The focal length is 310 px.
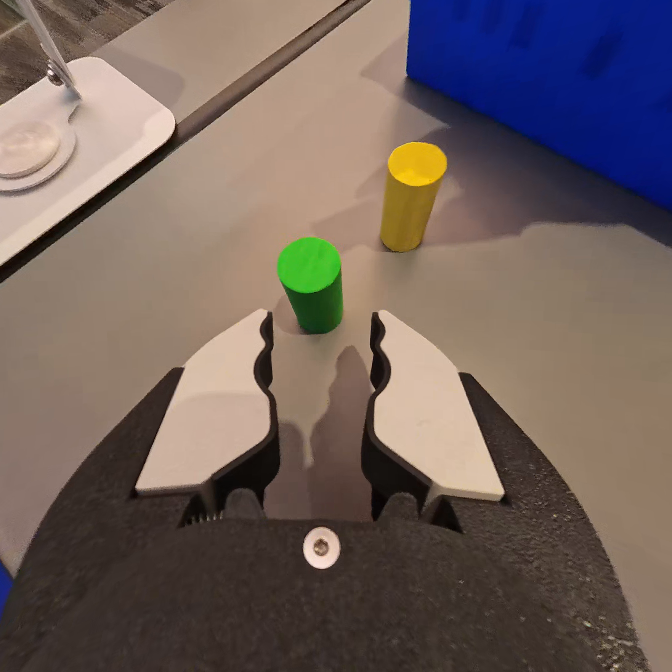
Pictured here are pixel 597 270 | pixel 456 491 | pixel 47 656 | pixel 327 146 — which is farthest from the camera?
pixel 327 146

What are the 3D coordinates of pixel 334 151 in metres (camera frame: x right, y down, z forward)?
(-0.002, -0.150, 0.246)

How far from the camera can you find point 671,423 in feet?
0.574

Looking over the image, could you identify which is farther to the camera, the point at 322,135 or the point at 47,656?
the point at 322,135

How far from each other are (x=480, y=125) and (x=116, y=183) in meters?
0.301

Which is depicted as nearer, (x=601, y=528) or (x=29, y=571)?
(x=29, y=571)

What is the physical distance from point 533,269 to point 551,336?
0.046 metres

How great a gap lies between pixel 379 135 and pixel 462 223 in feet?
0.342

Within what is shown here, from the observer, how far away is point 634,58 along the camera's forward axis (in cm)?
16.7

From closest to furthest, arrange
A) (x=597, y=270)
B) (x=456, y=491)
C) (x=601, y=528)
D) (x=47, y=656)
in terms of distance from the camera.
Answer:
(x=47, y=656), (x=456, y=491), (x=601, y=528), (x=597, y=270)

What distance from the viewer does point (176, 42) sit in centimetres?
30.0

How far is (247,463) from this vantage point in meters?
0.066

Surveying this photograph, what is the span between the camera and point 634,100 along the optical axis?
7.10 inches

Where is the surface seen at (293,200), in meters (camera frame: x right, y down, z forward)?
(-0.034, -0.105, 0.233)

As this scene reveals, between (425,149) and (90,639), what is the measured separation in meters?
0.204

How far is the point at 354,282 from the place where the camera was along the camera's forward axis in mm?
210

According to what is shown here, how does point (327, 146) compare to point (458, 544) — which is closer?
point (458, 544)

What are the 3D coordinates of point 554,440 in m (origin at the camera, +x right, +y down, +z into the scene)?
(0.119, 0.057, 0.175)

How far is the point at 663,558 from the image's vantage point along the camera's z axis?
0.513 feet

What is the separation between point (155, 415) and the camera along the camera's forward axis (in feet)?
0.246

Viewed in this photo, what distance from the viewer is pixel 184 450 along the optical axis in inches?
2.64

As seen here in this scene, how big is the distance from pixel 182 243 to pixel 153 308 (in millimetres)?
54

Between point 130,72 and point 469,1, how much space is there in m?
0.305
